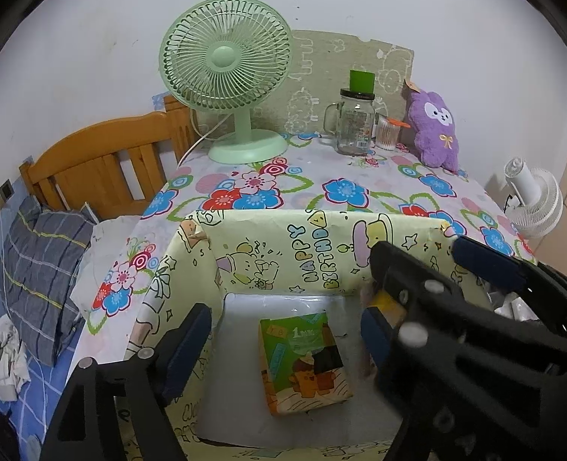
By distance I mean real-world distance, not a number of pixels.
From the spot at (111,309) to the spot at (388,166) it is 52.6 cm.
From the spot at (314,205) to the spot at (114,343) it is 30.5 cm.
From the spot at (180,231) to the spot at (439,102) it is 66.4 cm.
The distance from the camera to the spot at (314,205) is 32.6 cm.
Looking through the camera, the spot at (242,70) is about 29.0 cm away.
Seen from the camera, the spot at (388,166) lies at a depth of 43.8 cm.
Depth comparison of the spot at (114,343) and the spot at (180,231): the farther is the spot at (114,343).
